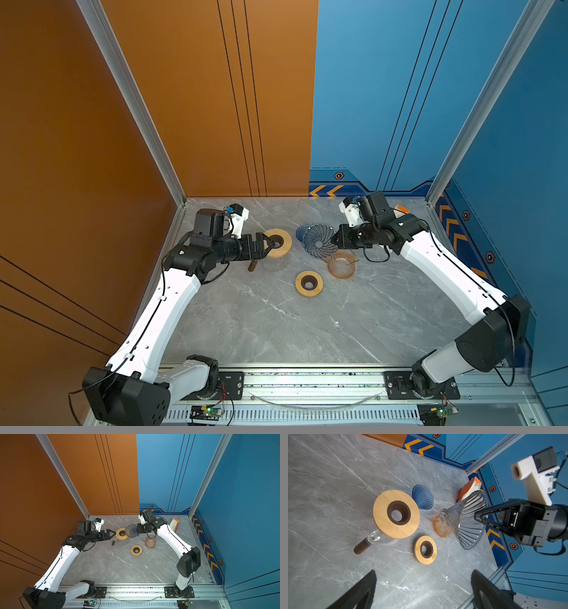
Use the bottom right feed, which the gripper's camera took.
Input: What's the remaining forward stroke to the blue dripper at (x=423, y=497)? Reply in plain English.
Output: 34.4 cm along the approach axis.
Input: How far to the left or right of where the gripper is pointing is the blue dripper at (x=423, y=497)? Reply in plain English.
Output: About 0.1 cm to the left, I think.
